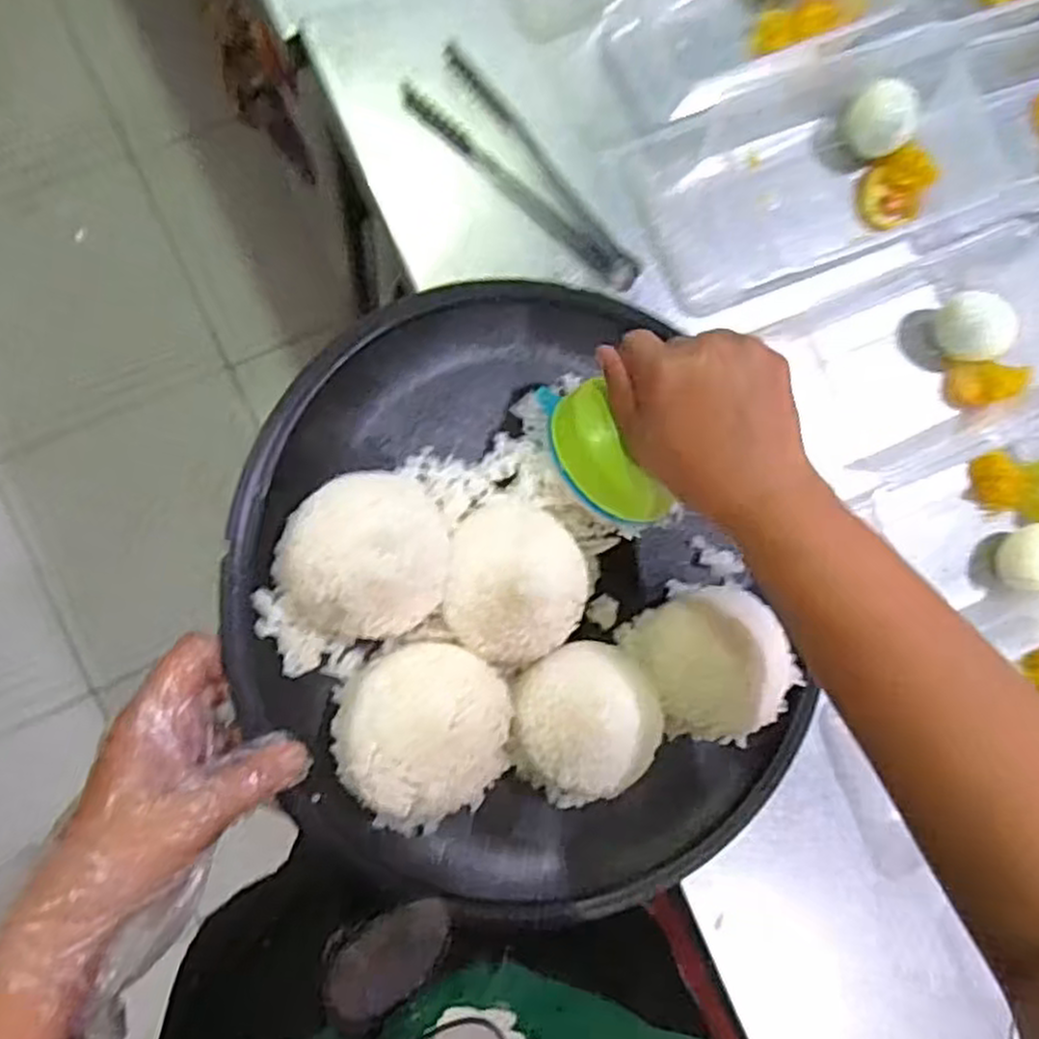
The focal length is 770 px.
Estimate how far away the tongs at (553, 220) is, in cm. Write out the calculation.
Edges: (443, 52), (639, 275)
True size ≈ 18.6 cm
Size in the image = √((639 − 443)² + (275 − 52)²) = 297 px
Distance from the camera = focal length × true size ÷ size in the image = 770 × 18.6 ÷ 297 = 48.2 cm
